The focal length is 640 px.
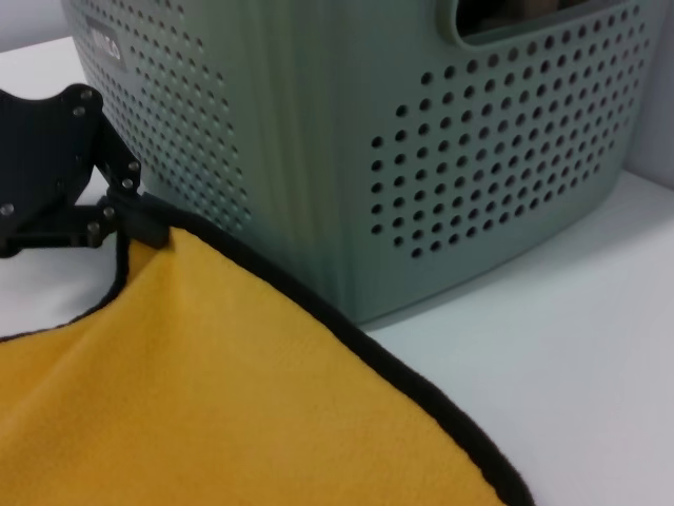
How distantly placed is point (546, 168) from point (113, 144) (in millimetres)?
222

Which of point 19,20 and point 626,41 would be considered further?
point 19,20

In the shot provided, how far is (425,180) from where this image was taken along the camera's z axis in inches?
11.08

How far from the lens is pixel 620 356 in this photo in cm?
29.6

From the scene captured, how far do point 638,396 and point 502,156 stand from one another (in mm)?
121

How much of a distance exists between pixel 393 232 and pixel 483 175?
2.02 inches

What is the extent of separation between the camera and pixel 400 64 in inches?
9.37

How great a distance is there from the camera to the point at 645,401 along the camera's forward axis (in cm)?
27.5

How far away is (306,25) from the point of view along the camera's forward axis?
0.706 feet

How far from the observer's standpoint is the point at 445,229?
0.307 m

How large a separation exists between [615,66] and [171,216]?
0.229 meters

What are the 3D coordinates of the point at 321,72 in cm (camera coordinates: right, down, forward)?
(-0.8, -6.5, 22.8)

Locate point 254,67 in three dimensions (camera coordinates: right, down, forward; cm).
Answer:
(-3.3, -6.9, 23.6)

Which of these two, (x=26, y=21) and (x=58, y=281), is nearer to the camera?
(x=58, y=281)

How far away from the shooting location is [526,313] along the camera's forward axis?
12.74 inches

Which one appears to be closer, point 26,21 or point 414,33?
point 414,33

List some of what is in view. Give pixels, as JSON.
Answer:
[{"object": "towel", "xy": [212, 401]}]

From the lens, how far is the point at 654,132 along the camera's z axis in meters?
0.387
